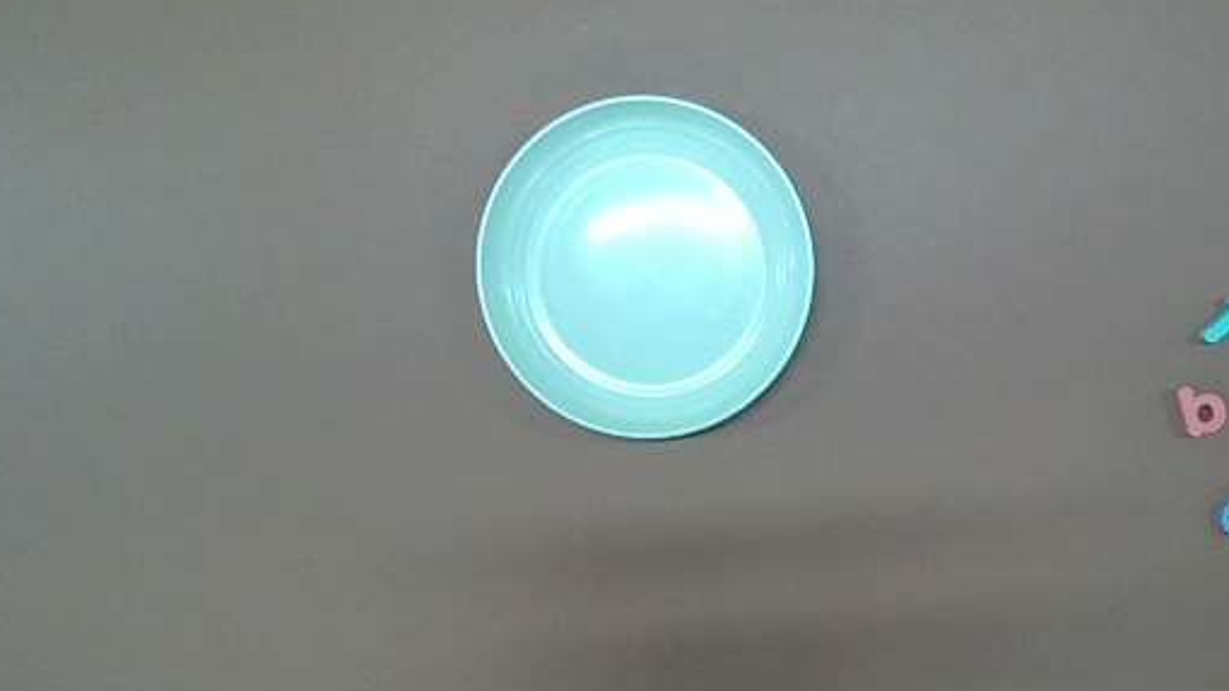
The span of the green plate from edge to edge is 0.195 meters.
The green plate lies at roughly 0.558 meters from the camera.
